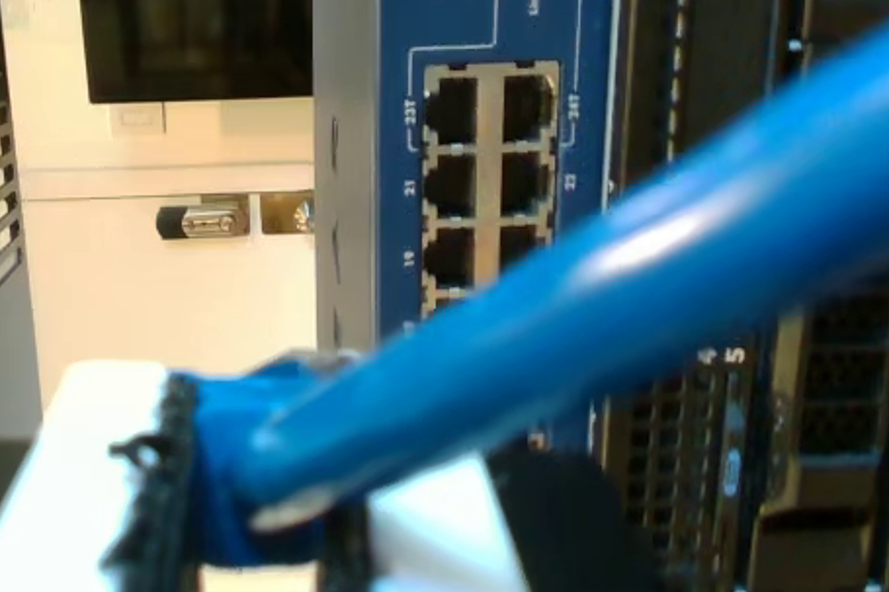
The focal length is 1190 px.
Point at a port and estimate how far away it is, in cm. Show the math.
Position in the image: (454, 104)
Opposite edges: (451, 79), (451, 143)
Size in pixels = 143 - 79 = 64 px
True size ~ 1.2 cm
Depth = focal length * true size / size in pixels = 1190 * 1.2 / 64 = 22.3 cm
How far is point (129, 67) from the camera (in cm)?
266.1
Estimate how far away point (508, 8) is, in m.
0.222
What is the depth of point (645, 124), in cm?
21.9
